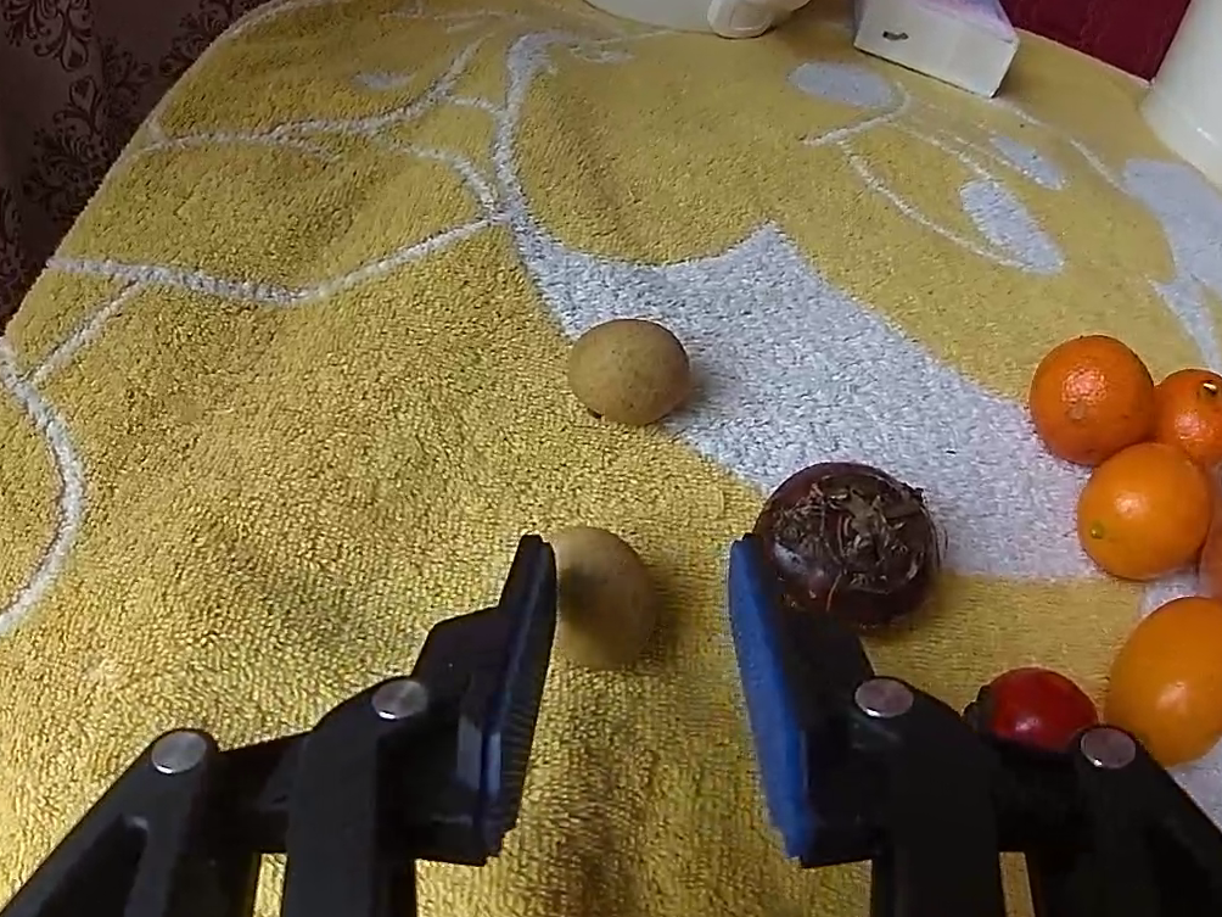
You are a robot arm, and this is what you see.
Question: Give your best guess for how wide the small tan fruit at pixel <624, 367> is. A rough figure will do. Write numbers in words.
Answer: one inch

Question: What's the z-distance of the dark brown round fruit at pixel <847, 537> from the camera? A rough figure will do. Write numbers in words.
Answer: six inches

Question: If I drew a straight line from the tissue box at pixel <929, 15> to the yellow towel at pixel <267, 432>, how long would it be? A rough figure will do. Write numbers in words.
Answer: fifteen inches

Question: Which of the tissue box at pixel <929, 15> and the yellow towel at pixel <267, 432> is at the greater distance from the camera?
Answer: the tissue box

